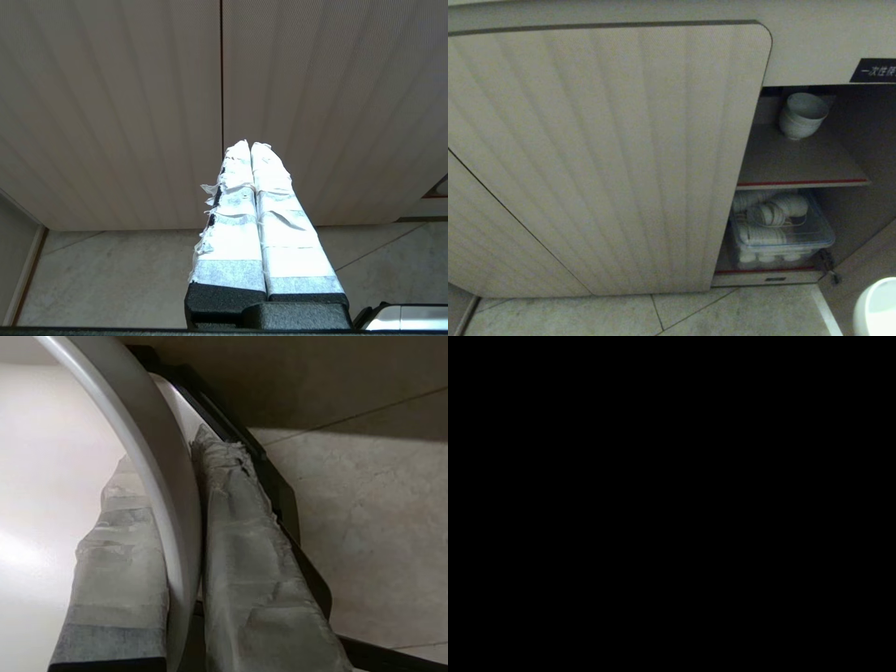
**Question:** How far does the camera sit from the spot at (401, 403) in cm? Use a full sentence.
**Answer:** The distance between the camera and the spot at (401, 403) comes out to 69.5 centimeters.

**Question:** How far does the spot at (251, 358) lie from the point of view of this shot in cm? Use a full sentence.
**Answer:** Seen from the camera, the spot at (251, 358) lies at a depth of 72.3 centimeters.

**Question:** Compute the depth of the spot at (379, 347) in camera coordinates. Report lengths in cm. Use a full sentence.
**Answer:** The distance between the lens and the spot at (379, 347) is 68.0 centimeters.

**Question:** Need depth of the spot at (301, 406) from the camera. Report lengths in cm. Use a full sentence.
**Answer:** Along the camera's viewing axis, the spot at (301, 406) is 72.7 centimeters out.

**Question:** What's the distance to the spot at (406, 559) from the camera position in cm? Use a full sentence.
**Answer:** From the lens, the spot at (406, 559) is about 76.1 centimeters away.

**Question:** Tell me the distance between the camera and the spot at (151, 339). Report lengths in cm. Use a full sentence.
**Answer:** Measured from the camera, the spot at (151, 339) is 74.5 centimeters away.

